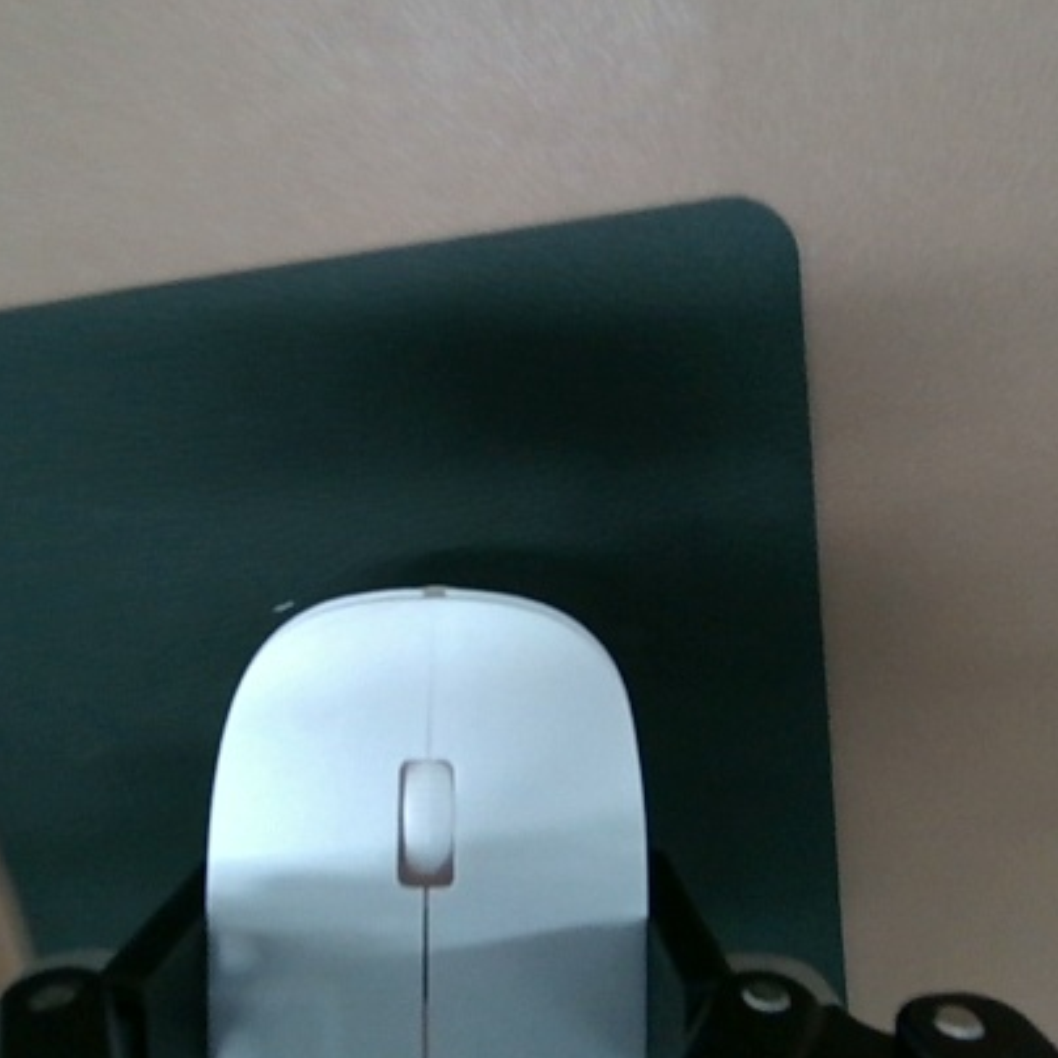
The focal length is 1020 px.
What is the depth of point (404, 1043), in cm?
12.1
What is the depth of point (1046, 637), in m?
0.18
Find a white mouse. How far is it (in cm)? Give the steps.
Location: (430, 889)
Endpoints: (208, 856), (645, 856)
Apparent size = 645 − 208 = 437 px
True size ≈ 5.5 cm
Depth = focal length × true size ÷ apparent size = 1020 × 5.5 ÷ 437 = 12.8 cm
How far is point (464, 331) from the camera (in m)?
0.17
